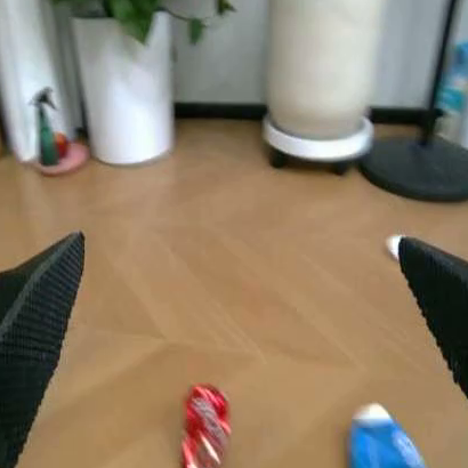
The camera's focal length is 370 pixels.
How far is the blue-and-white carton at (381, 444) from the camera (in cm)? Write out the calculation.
Real span ≈ 9.7 cm
Endpoints: (347, 444), (414, 444)
Span in the image = 414 - 347 = 67 px
Distance = focal length × real span / span in the image = 370 × 9.7 / 67 = 53.6 cm
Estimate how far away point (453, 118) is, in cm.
144.1
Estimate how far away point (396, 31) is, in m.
1.561
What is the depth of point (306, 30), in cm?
114.7
